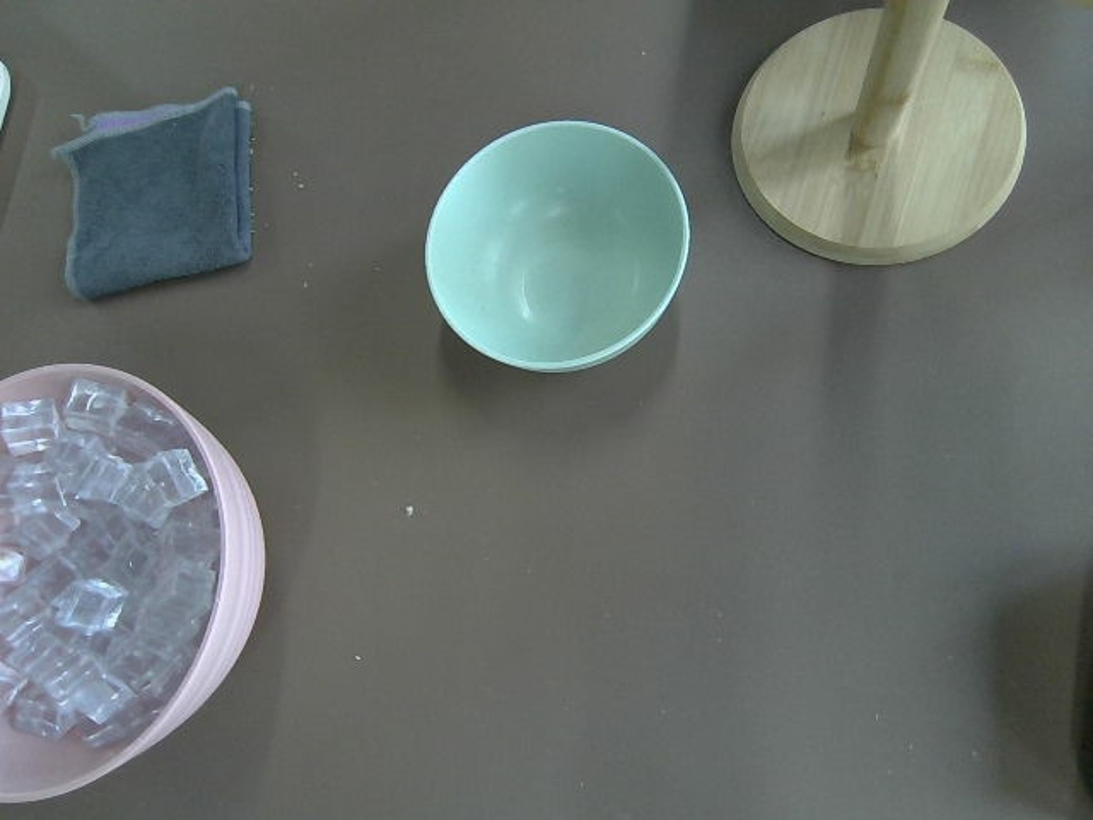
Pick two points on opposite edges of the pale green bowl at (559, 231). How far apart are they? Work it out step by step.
True size ~ 13.4 cm
Edge pixels: (426, 246), (687, 246)
Apparent size = 687 - 426 = 261 px
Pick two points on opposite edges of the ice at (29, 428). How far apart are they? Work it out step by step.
True size ~ 2.6 cm
Edge pixels: (26, 400), (32, 451)
Apparent size = sqrt((32 - 26)**2 + (451 - 400)**2) = 51 px
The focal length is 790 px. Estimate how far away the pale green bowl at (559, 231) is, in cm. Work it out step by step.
Distance from the camera = focal length * true size / apparent size = 790 * 13.4 / 261 = 40.6 cm
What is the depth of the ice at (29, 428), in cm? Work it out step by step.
Distance from the camera = focal length * true size / apparent size = 790 * 2.6 / 51 = 40.3 cm
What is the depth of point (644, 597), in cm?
40.3
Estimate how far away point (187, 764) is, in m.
0.43
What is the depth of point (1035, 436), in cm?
38.6
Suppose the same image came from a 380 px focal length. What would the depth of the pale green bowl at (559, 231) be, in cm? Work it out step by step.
Distance from the camera = focal length * true size / apparent size = 380 * 13.4 / 261 = 19.5 cm
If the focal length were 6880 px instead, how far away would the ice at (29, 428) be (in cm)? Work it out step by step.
Distance from the camera = focal length * true size / apparent size = 6880 * 2.6 / 51 = 350.7 cm
